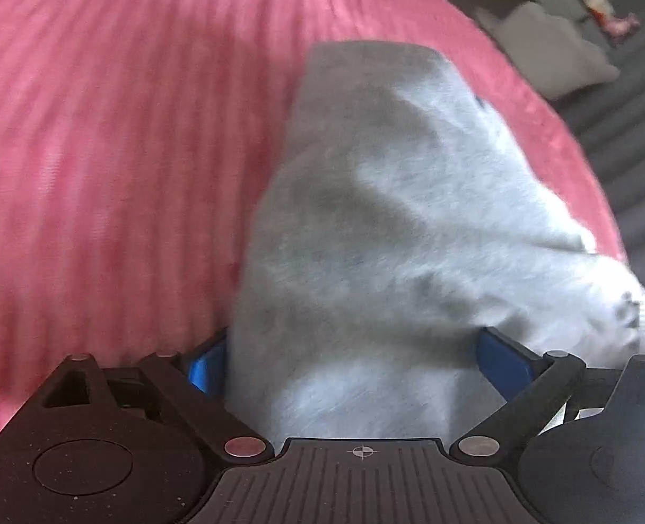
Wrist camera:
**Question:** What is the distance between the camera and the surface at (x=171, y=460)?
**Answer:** roughly 5.8 cm

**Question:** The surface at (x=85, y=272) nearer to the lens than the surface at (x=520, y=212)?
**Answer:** yes

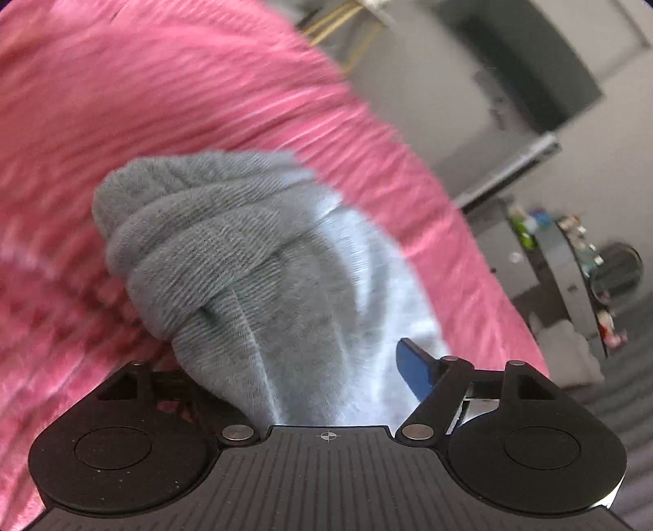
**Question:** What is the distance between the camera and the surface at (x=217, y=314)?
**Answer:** roughly 9.4 cm

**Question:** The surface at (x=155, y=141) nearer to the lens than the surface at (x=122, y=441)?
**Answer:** no

